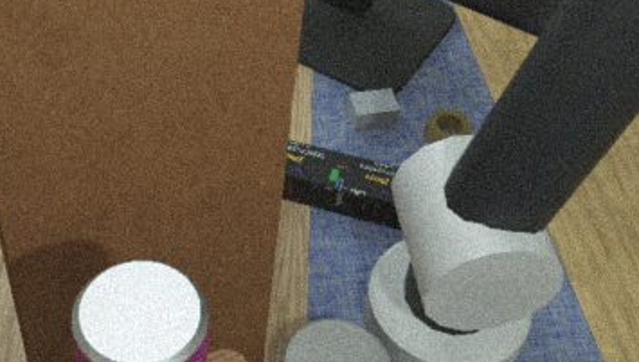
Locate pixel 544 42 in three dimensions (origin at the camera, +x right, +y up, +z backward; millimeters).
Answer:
(136, 85, -626)

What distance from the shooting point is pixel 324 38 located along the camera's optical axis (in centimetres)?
103.9

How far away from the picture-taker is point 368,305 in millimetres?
819

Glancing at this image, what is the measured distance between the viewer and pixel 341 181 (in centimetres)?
88.1

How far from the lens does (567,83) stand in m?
0.61

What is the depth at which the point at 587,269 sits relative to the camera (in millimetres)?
1674

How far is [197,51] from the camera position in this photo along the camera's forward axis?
519 millimetres

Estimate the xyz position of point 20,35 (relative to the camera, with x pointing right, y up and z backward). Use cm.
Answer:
(-14.6, 7.1, -47.6)

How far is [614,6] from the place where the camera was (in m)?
0.57

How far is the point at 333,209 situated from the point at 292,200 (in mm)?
38

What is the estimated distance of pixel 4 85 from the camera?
497mm

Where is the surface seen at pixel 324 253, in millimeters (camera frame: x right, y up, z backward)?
(4, -62, -874)

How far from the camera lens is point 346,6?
3.493 ft
